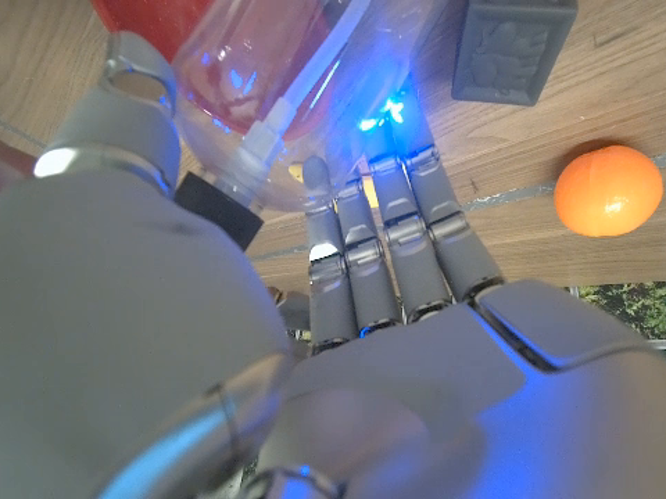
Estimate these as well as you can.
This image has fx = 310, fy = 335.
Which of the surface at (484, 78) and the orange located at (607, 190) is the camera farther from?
orange located at (607, 190)
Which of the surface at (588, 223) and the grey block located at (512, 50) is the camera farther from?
surface at (588, 223)
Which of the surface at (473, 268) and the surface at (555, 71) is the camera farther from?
surface at (555, 71)
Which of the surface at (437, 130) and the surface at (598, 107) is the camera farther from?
surface at (437, 130)
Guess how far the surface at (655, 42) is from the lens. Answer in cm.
18.7
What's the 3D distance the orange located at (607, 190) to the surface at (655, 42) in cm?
9.5
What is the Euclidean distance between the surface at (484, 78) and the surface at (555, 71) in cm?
8.3
